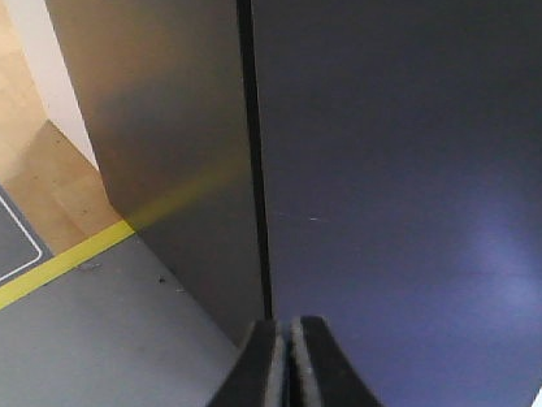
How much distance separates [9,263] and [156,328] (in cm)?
37.1

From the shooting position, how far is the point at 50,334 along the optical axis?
4.107 ft

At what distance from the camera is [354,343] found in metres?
0.891

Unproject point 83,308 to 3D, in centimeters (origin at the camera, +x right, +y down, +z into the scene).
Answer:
(-37.7, 21.3, 128.7)

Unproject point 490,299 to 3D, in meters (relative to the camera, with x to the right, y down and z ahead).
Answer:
(0.253, 0.112, 0.727)

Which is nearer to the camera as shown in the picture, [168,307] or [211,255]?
[211,255]

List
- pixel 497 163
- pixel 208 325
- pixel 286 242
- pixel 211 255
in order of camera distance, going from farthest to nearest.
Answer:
pixel 208 325 → pixel 211 255 → pixel 286 242 → pixel 497 163

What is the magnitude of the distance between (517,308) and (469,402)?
0.236m

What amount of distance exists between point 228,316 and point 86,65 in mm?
501

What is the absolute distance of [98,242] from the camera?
139.1 centimetres

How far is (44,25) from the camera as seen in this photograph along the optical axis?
1.264m

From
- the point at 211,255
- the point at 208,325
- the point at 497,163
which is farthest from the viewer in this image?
the point at 208,325

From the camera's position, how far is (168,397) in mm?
1157

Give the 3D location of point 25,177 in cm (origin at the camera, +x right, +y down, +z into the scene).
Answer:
(-58.6, -6.1, 152.6)

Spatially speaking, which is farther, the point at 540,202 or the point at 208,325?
the point at 208,325

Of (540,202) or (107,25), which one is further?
(107,25)

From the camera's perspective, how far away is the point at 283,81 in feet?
2.023

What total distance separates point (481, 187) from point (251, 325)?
541 mm

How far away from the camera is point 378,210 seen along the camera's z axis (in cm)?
68.3

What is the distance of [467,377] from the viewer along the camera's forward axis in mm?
854

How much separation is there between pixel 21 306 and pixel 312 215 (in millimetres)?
816

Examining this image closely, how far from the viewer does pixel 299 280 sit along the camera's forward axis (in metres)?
0.825

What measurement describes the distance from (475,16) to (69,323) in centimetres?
102.5
